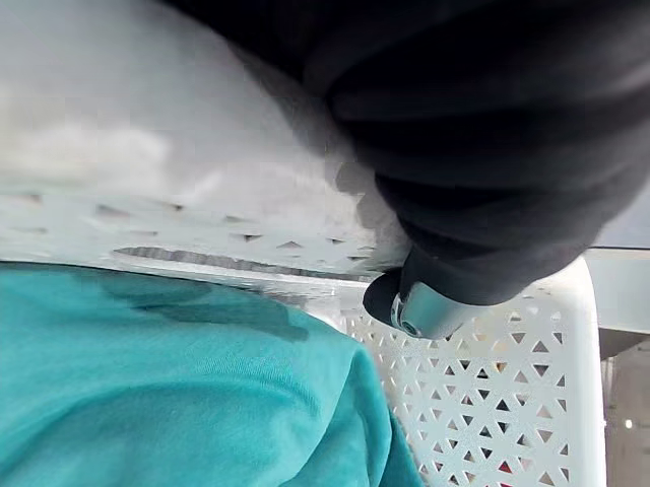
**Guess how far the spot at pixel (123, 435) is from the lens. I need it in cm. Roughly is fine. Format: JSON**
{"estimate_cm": 9}

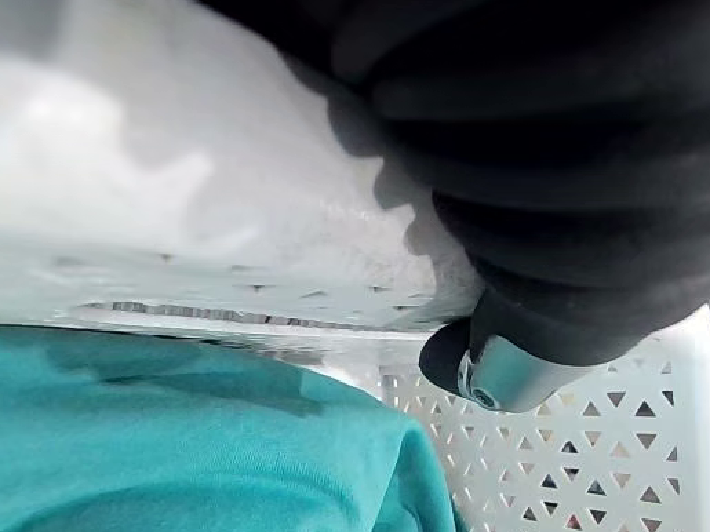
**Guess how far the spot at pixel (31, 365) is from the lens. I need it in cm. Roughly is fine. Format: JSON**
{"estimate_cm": 9}

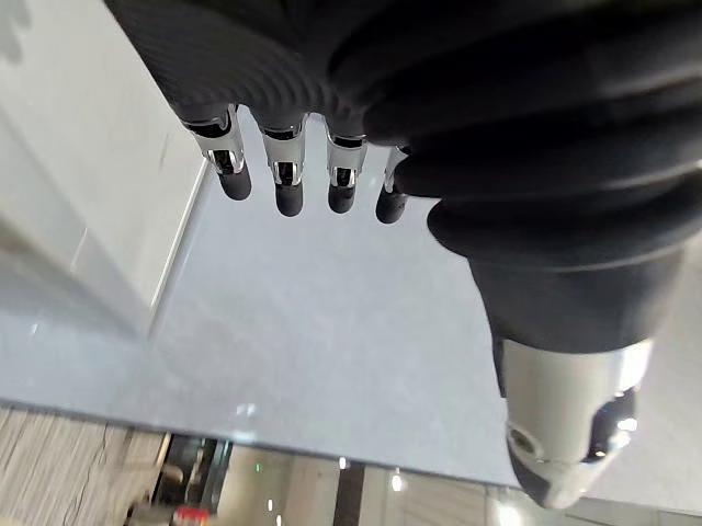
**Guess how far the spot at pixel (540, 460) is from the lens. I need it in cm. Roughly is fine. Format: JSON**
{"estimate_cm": 12}

